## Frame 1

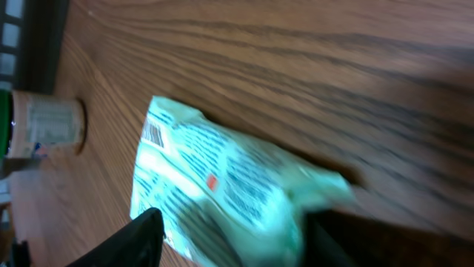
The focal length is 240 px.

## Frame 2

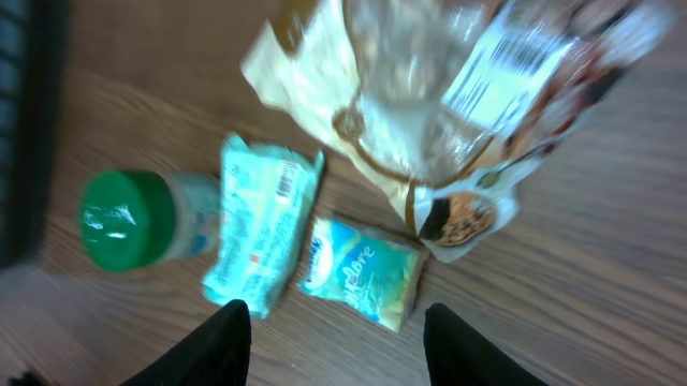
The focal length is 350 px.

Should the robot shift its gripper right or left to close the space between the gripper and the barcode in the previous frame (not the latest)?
Left
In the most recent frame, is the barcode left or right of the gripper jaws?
Right
